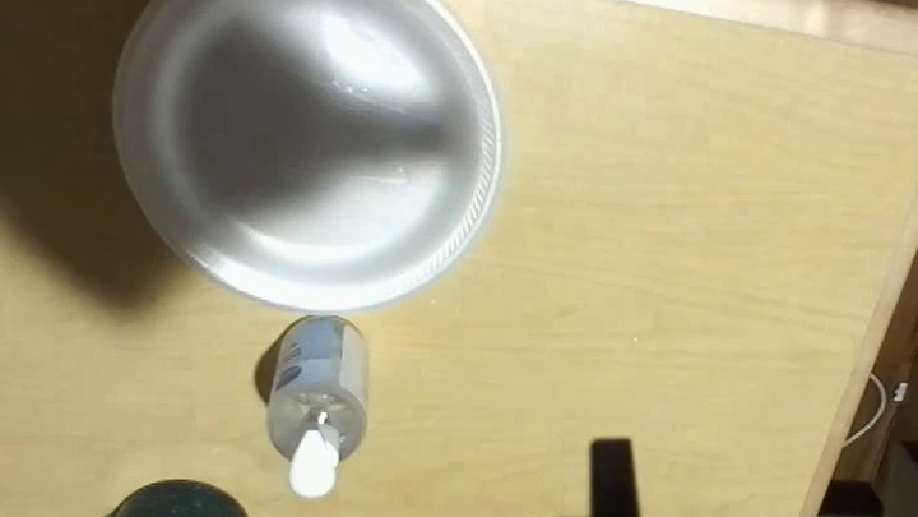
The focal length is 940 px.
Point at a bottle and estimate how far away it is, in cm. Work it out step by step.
Location: (316, 369)
Opposite edges: (268, 407), (365, 407)
Size in the image = 365 − 268 = 97 px
True size ≈ 5.5 cm
Depth = focal length × true size / size in the image = 940 × 5.5 / 97 = 53.3 cm
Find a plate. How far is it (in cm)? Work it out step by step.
Location: (311, 134)
Opposite edges: (114, 129), (500, 129)
Size in the image = 500 − 114 = 386 px
True size ≈ 22.2 cm
Depth = focal length × true size / size in the image = 940 × 22.2 / 386 = 54.1 cm
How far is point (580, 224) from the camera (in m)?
0.631
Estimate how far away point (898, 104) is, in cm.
63.3
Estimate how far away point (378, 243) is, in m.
0.602
